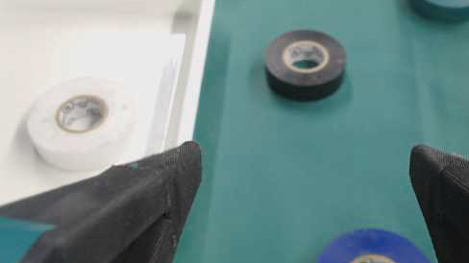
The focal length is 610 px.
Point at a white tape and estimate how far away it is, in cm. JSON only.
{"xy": [80, 122], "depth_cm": 45.1}
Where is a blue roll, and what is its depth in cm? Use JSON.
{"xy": [382, 253], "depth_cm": 38.2}
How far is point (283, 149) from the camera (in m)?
0.46
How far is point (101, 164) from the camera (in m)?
0.44
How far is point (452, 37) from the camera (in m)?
0.55
